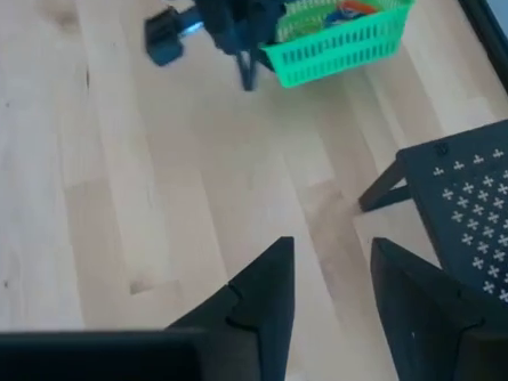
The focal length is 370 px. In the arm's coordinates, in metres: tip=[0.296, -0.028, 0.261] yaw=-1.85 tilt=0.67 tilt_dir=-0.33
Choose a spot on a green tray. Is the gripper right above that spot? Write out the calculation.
Green tray: at (316, 51)
Going straight down, the gripper lands at: (303, 292)
Gap right in the image ≈ 0.008 m
Gap up in the image ≈ 0.219 m
Image right, in the arm's axes = (cos(yaw), sin(yaw)) = (cos(-1.85), sin(-1.85)) = (-0.276, -0.961)
Image up, in the arm's axes = (-sin(yaw), cos(yaw)) = (0.961, -0.276)
Move = gap right · image right + gap up · image up = 0.008 · (-0.276, -0.961) + 0.219 · (0.961, -0.276) = (0.208, -0.068) m
Goal = tip + move = (0.296, -0.028) + (0.208, -0.068) = (0.504, -0.096) m
Length of the move = √(0.208² + (-0.068)²) = 0.219 m
Lined up (within 0.02 m)? 0.219 ≥ 0.02, so no
